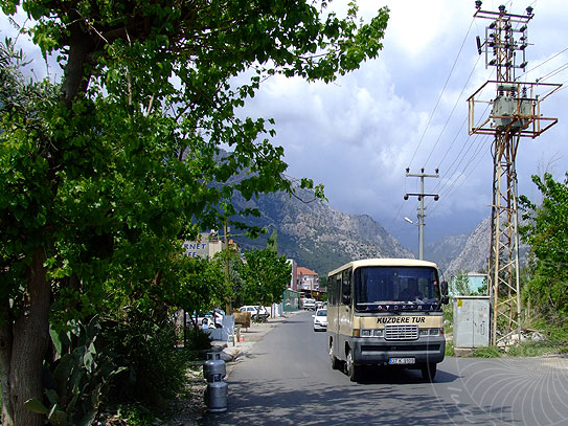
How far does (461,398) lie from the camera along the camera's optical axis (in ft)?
37.6

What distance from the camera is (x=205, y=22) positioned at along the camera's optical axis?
323 inches

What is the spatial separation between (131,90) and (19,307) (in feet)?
9.72

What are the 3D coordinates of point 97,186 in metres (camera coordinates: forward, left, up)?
(7.07, 2.18, 0.31)

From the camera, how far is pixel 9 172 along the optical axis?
6193 millimetres

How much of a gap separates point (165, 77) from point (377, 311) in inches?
318

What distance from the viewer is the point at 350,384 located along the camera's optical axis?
555 inches

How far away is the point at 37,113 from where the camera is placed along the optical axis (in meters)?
7.19

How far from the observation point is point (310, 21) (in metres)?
7.94

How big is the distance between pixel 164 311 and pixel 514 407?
802 cm

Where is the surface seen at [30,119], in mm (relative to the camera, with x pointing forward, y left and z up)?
(6976, 2912, 1071)

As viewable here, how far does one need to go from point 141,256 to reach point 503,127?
1903 cm

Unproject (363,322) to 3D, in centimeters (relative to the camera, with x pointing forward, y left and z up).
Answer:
(1370, -183, -252)

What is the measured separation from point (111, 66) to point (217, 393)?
237 inches

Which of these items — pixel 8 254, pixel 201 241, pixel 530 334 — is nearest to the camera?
pixel 8 254

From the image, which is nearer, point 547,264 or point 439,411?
point 439,411

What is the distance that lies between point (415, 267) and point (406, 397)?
3485mm

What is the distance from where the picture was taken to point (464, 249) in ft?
191

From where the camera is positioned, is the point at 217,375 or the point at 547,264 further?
the point at 547,264

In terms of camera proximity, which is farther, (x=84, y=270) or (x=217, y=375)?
(x=217, y=375)

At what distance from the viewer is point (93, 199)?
6847 millimetres

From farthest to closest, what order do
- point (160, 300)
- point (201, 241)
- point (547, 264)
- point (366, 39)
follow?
point (547, 264) > point (201, 241) > point (160, 300) > point (366, 39)

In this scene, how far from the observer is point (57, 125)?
6829 mm
